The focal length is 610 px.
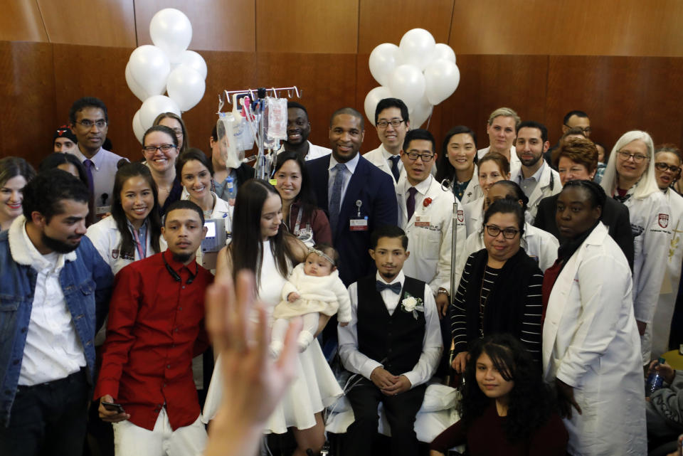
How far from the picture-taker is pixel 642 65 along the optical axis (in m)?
5.53

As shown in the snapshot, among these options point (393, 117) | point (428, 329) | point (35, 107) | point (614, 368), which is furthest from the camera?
point (35, 107)

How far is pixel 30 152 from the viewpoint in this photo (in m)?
5.48

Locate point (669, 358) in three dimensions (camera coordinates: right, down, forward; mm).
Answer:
(1911, 764, 3557)

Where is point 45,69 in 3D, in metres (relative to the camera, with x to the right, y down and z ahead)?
(-2.80, -1.50, 5.76)

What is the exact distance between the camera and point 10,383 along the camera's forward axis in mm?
2303

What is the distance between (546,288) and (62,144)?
3.25 meters

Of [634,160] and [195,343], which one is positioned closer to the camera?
[195,343]

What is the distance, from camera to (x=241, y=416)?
0.79m

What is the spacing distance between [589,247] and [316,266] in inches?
48.7

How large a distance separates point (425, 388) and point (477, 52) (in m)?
4.31

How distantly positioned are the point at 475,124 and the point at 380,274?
3719 mm

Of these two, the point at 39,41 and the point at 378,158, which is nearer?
the point at 378,158

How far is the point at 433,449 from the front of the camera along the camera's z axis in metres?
2.82

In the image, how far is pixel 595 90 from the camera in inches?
225

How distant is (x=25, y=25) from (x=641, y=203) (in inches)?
213

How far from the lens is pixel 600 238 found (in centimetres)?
270

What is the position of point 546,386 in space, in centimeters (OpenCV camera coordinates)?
(89, 69, 266)

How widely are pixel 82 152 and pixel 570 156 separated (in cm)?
313

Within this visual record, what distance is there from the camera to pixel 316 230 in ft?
10.9

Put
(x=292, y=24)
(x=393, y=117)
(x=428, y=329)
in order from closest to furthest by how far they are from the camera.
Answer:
1. (x=428, y=329)
2. (x=393, y=117)
3. (x=292, y=24)

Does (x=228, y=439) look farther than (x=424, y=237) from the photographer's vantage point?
No

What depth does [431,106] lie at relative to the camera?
18.3 ft
